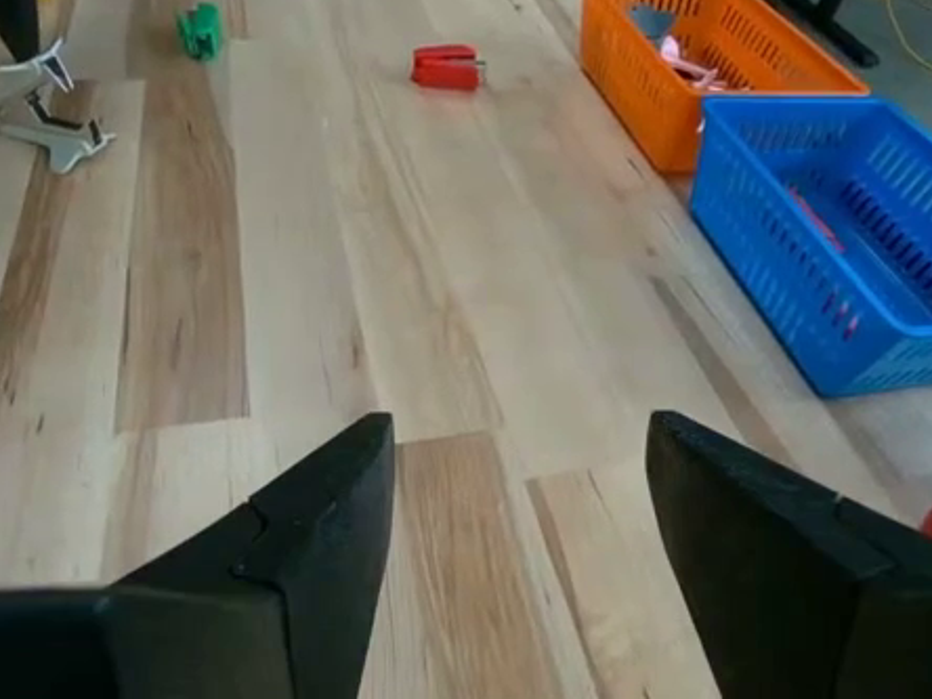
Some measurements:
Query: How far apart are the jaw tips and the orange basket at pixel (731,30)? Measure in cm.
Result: Roughly 42.6 cm.
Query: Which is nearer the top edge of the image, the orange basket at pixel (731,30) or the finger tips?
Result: The orange basket at pixel (731,30).
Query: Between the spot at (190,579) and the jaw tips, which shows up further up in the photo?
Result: The jaw tips.
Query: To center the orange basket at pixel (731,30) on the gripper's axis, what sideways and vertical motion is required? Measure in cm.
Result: Right: 16.1 cm, then up: 7.9 cm.
